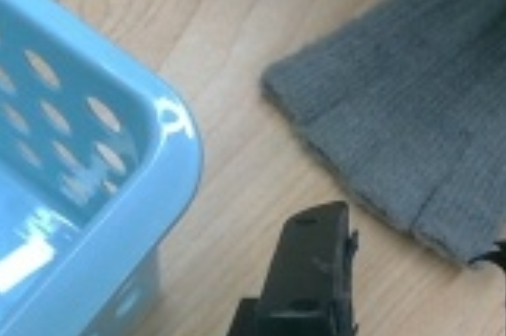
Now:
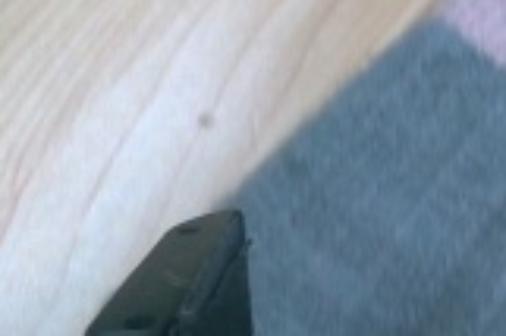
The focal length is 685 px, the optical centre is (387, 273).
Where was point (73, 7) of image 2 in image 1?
out of view
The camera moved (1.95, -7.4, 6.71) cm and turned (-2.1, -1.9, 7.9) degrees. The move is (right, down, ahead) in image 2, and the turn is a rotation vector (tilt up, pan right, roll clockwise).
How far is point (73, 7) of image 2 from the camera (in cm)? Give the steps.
In image 1: out of view, so can't triangulate
Estimated depth ≈ 18.1 cm
